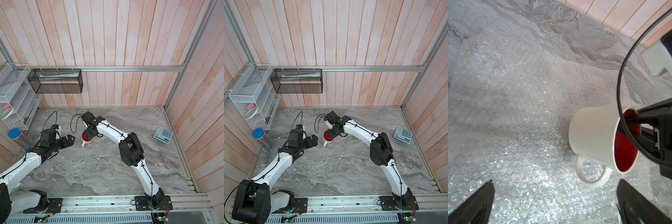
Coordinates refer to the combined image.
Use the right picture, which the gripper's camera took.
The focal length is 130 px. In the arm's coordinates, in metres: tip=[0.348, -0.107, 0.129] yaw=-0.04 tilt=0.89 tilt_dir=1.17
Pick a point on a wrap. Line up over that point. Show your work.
Wrap: at (504, 116)
Where the gripper would land: (525, 173)
Error right in the picture ≈ -0.040 m
Error up in the picture ≈ 0.080 m
Picture right, in the arm's axes = (cos(yaw), sin(yaw)) = (cos(-0.04), sin(-0.04)) = (0.999, -0.040)
Picture up, in the arm's axes = (-sin(yaw), cos(yaw)) = (0.040, 0.999)
Move = error right × picture right + error up × picture up = -0.040 × (0.999, -0.040) + 0.080 × (0.040, 0.999) = (-0.037, 0.082) m
Target = tip + move = (0.348, -0.107) + (-0.037, 0.082) = (0.311, -0.025) m
Distance to move = √((-0.037)² + 0.082²) = 0.090 m
Lined up to begin with (within 0.02 m)? 0.090 ≥ 0.02, so no
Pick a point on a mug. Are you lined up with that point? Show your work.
Mug: at (592, 132)
Where the gripper would land: (525, 173)
Error right in the picture ≈ 0.068 m
Error up in the picture ≈ 0.050 m
Picture right, in the arm's axes = (cos(yaw), sin(yaw)) = (cos(-0.04), sin(-0.04)) = (0.999, -0.040)
Picture up, in the arm's axes = (-sin(yaw), cos(yaw)) = (0.040, 0.999)
Move = error right × picture right + error up × picture up = 0.068 × (0.999, -0.040) + 0.050 × (0.040, 0.999) = (0.070, 0.047) m
Target = tip + move = (0.348, -0.107) + (0.070, 0.047) = (0.418, -0.060) m
Distance to move = √(0.070² + 0.047²) = 0.084 m
Lined up (within 0.02 m)? 0.084 ≥ 0.02, so no
